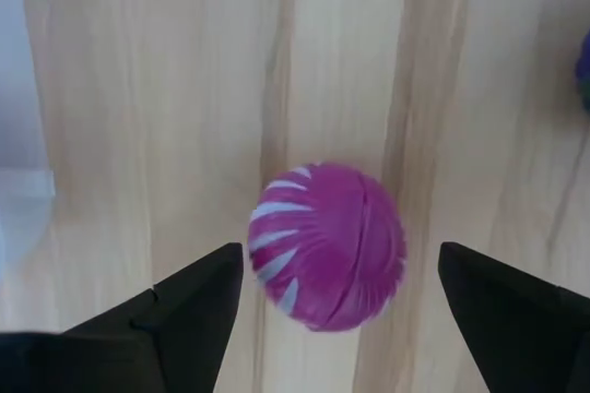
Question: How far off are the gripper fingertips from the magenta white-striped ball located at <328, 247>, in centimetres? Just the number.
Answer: 1.4

